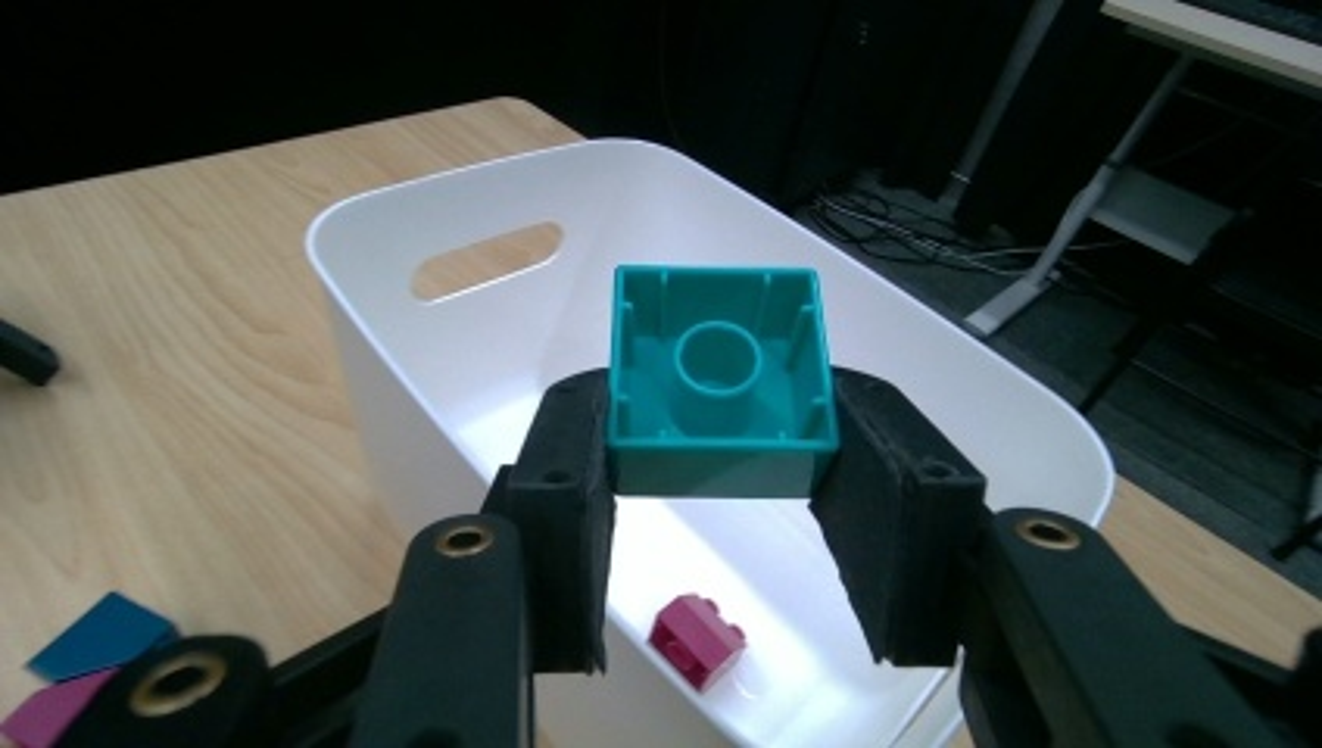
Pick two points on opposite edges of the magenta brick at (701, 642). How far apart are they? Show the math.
Real size ≈ 3.4 cm
Edge pixels: (665, 606), (727, 667)
Apparent size = √((727 - 665)² + (667 - 606)²) = 87 px
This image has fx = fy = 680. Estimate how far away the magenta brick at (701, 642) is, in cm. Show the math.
Distance from the camera = focal length · real size / apparent size = 680 · 3.4 / 87 = 26.6 cm
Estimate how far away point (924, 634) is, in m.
0.076
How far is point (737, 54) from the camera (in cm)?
150.2
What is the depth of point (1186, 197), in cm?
162.4
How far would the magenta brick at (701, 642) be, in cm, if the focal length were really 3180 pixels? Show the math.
Distance from the camera = focal length · real size / apparent size = 3180 · 3.4 / 87 = 124.3 cm
